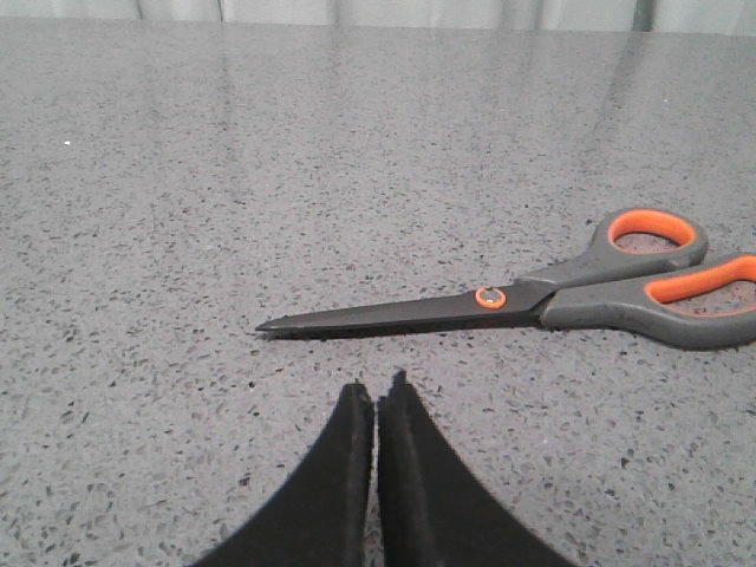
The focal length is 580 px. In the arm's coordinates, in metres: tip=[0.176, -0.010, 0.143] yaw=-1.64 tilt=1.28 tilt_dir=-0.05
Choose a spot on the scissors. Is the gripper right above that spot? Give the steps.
Scissors: at (532, 301)
Going straight down, the gripper lands at: (378, 541)
Offset right in the image ≈ 0.055 m
Offset up in the image ≈ 0.083 m
Image right, in the arm's axes = (cos(yaw), sin(yaw)) = (cos(-1.64), sin(-1.64)) = (-0.069, -0.998)
Image up, in the arm's axes = (-sin(yaw), cos(yaw)) = (0.998, -0.069)
Move = offset right × image right + offset up × image up = 0.055 × (-0.069, -0.998) + 0.083 × (0.998, -0.069) = (0.079, -0.061) m
New position = tip + move = (0.176, -0.010) + (0.079, -0.061) = (0.255, -0.071) m
Length of the move = √(0.079² + (-0.061)²) = 0.100 m
Lined up (within 0.02 m)? 0.100 ≥ 0.02, so no
